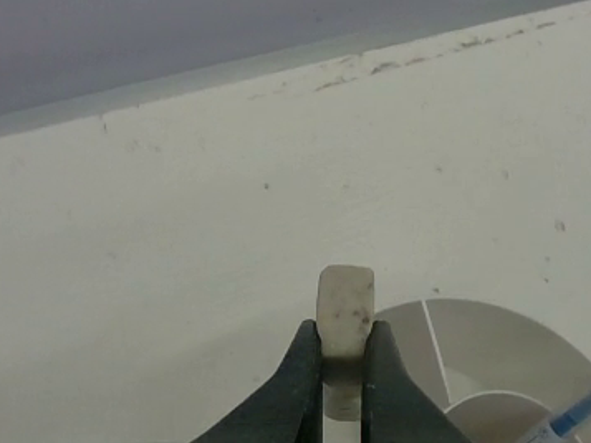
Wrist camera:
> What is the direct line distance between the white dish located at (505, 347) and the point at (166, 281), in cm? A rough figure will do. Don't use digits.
Seventeen centimetres
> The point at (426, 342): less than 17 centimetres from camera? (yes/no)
No
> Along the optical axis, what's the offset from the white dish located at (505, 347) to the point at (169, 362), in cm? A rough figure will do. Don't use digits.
Seven centimetres
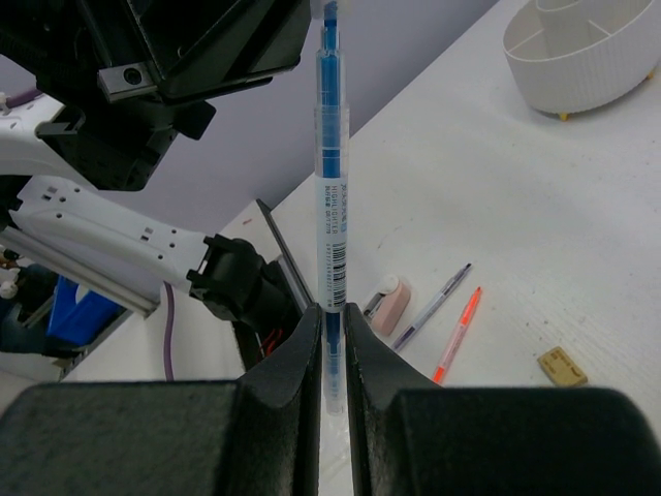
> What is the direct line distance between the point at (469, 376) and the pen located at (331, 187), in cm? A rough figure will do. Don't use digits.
Thirty-one centimetres
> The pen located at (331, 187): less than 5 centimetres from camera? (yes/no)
No
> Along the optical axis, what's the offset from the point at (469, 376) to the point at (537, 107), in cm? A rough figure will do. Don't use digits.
Eleven centimetres
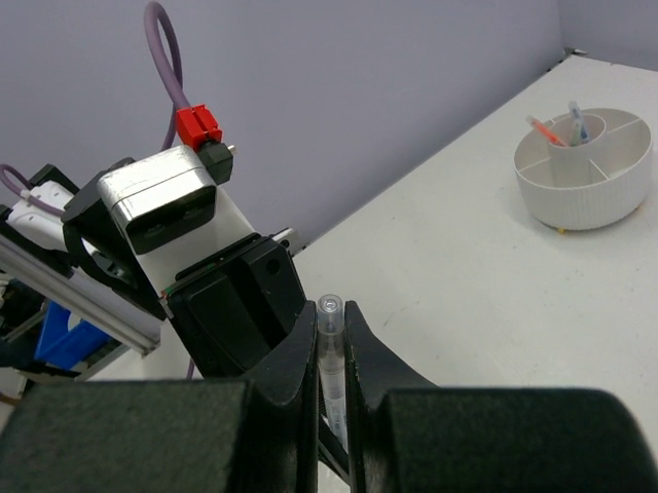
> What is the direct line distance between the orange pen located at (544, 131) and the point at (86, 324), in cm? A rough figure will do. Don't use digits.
One hundred two centimetres
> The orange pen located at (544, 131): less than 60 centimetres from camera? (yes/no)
Yes
